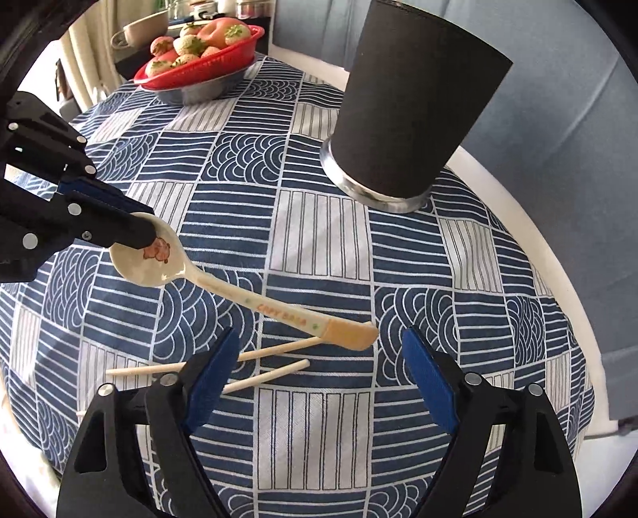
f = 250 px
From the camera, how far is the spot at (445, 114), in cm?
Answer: 11.8
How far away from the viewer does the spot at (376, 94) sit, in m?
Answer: 0.128
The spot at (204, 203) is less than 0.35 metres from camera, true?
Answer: yes
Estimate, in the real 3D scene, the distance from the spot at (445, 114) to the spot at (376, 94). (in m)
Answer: 0.046
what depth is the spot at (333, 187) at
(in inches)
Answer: 8.0
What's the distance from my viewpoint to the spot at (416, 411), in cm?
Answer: 13.7
